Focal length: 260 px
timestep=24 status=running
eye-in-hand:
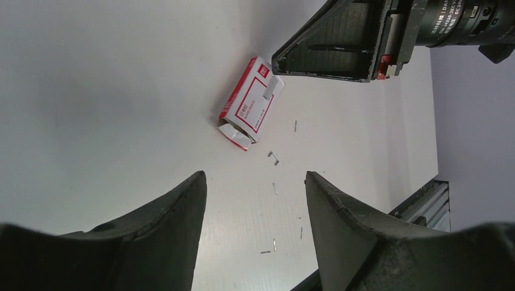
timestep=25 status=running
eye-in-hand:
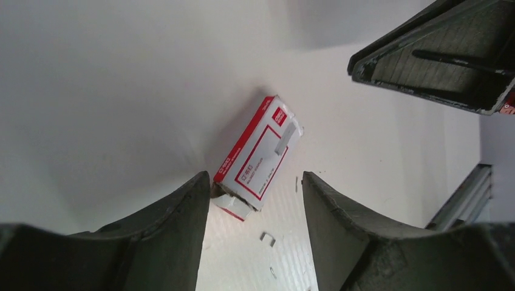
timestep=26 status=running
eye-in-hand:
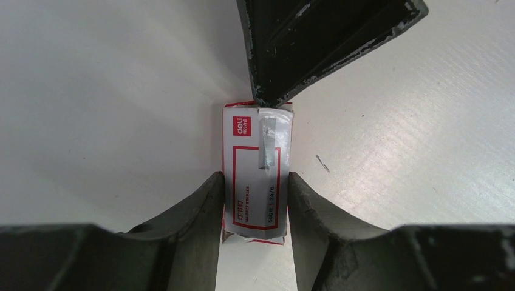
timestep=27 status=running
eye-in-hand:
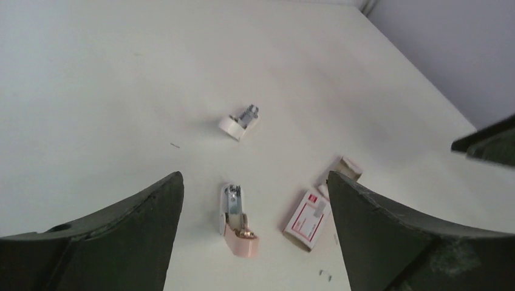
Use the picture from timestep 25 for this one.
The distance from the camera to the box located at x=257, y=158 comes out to 16.5 centimetres.
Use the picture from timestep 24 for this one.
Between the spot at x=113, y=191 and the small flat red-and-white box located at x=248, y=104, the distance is 11.8 centimetres.
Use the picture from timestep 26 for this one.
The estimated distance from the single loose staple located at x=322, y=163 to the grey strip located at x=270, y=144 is 3.8 centimetres.
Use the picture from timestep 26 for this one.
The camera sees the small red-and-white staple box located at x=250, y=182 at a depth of 13.4 centimetres.
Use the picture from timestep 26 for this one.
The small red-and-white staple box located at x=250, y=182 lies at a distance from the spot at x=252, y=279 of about 6.9 centimetres.
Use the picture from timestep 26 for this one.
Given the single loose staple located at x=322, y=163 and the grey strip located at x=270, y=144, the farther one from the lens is the single loose staple.
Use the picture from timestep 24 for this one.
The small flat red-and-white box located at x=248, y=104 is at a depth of 21.7 centimetres.
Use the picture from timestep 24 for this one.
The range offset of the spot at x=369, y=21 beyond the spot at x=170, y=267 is 10.9 centimetres.
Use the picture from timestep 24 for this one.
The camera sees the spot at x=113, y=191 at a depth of 16.2 centimetres.
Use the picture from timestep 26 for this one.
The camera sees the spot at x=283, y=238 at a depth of 15.0 centimetres.
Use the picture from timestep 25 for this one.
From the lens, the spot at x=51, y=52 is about 11.3 centimetres away.
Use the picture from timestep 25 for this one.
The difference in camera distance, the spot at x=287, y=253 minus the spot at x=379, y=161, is -7.8 centimetres.
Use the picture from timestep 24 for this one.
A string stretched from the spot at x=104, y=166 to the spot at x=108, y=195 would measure 1.8 centimetres.
